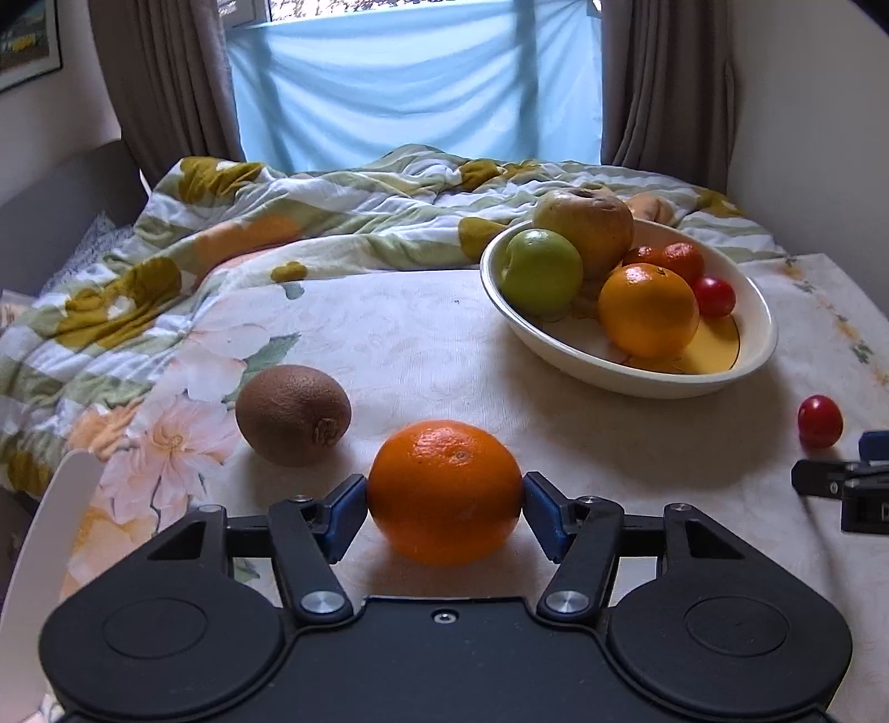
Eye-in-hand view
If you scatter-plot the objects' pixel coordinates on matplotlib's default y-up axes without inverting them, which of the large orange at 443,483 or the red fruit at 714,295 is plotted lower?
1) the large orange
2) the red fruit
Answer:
2
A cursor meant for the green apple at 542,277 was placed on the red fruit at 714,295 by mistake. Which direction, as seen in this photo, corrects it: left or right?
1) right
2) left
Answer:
2
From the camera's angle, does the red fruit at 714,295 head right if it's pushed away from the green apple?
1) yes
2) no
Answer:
1
